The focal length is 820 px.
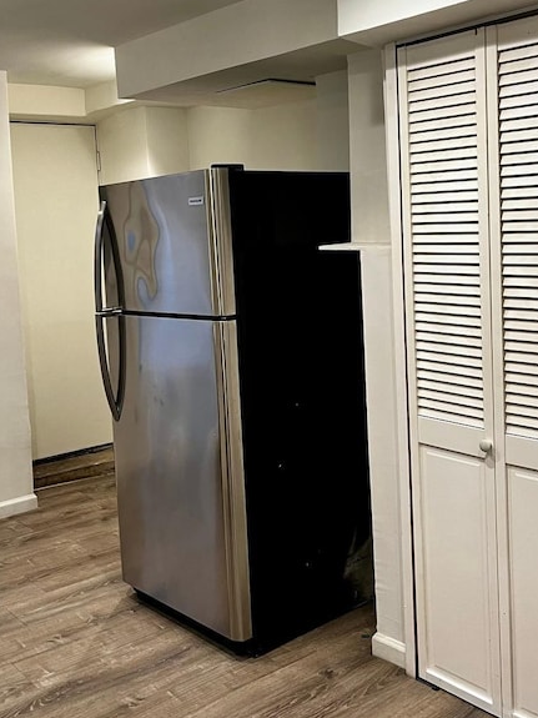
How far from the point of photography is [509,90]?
219 cm

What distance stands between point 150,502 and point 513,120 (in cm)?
197

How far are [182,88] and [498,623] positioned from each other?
244 cm

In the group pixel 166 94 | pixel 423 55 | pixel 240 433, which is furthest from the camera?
pixel 166 94

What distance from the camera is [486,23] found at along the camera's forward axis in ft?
7.27

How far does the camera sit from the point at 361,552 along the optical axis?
3.35 meters

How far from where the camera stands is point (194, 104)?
13.3ft

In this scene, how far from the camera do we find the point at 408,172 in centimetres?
250

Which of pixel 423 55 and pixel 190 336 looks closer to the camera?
pixel 423 55

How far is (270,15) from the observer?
2.89 metres

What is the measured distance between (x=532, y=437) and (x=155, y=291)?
144 centimetres

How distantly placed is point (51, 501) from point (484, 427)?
3.02 meters

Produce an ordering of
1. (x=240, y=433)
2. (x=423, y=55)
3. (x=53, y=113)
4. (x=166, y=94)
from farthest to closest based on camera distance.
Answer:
(x=53, y=113) → (x=166, y=94) → (x=240, y=433) → (x=423, y=55)

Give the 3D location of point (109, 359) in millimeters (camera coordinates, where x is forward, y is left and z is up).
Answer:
(3486, 677, 2)

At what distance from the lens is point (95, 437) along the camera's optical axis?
5.62 metres

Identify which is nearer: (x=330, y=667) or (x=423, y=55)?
(x=423, y=55)

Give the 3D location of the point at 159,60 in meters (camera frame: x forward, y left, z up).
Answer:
(3.45, 0.47, 1.28)

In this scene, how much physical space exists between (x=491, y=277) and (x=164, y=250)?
1207 millimetres

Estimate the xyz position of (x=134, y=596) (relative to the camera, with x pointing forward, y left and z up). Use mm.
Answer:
(3507, 562, -982)

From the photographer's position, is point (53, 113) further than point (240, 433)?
Yes

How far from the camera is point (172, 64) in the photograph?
133 inches

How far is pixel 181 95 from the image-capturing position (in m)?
3.69

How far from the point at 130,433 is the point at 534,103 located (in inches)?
78.0
